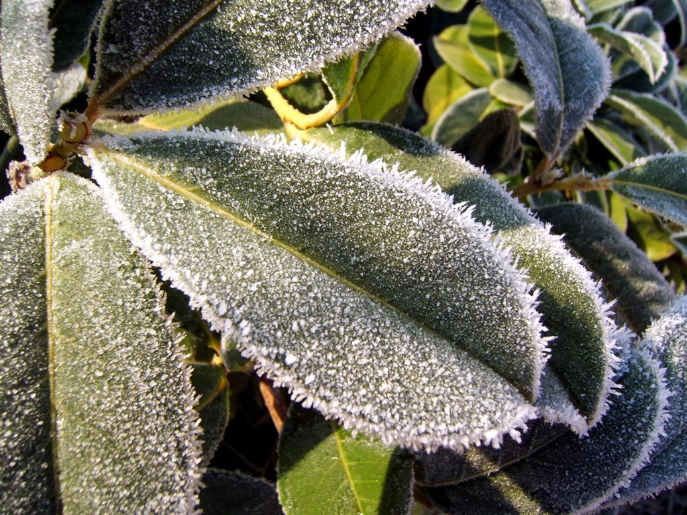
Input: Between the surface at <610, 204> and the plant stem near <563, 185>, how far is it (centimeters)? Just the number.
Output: 7.0
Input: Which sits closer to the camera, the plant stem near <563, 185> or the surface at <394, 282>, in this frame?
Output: surface at <394, 282>
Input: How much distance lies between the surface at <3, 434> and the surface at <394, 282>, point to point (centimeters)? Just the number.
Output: 7.5
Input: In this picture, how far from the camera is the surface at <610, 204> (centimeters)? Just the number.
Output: 27.8
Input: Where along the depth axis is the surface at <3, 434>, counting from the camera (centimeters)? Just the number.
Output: 13.3
